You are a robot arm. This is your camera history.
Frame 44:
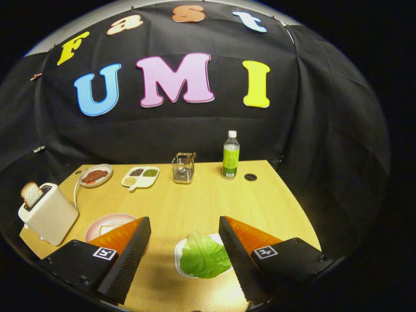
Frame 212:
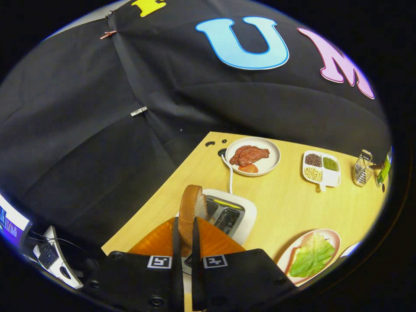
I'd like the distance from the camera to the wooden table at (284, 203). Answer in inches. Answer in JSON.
{"value_in": 13.4}

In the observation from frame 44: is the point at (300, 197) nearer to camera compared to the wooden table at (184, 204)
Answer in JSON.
{"value": false}

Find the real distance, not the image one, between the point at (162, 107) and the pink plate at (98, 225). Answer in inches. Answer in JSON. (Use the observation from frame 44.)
{"value_in": 25.4}

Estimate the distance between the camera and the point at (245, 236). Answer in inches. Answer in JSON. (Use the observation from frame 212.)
{"value_in": 6.4}

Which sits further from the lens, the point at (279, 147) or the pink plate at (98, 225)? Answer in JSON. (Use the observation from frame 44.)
{"value": "point at (279, 147)"}

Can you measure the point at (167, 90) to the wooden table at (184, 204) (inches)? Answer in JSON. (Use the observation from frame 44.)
{"value_in": 22.9}

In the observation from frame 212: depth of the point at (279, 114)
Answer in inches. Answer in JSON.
{"value_in": 20.5}

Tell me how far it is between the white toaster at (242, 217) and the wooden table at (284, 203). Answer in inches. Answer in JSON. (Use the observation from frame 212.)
{"value_in": 9.1}

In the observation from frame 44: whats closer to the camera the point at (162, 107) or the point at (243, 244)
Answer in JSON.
{"value": "point at (243, 244)"}

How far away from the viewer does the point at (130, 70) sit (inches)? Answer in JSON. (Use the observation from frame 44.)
{"value_in": 20.0}

